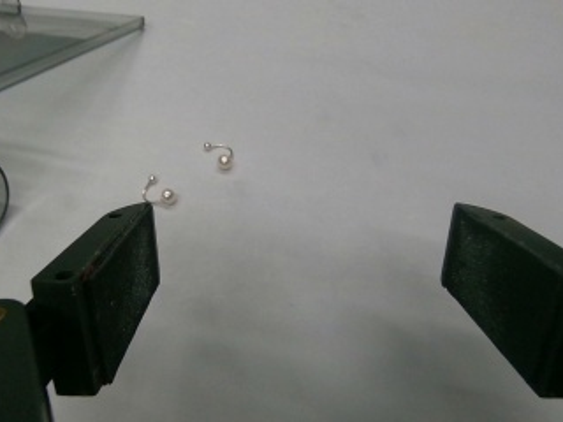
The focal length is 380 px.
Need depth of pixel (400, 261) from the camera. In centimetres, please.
12.9 cm
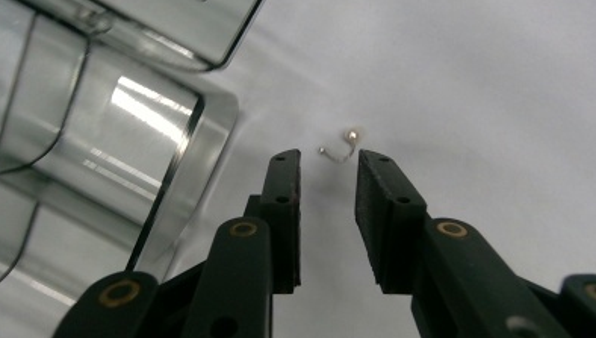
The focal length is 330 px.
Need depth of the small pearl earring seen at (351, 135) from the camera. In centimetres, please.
11.9 cm
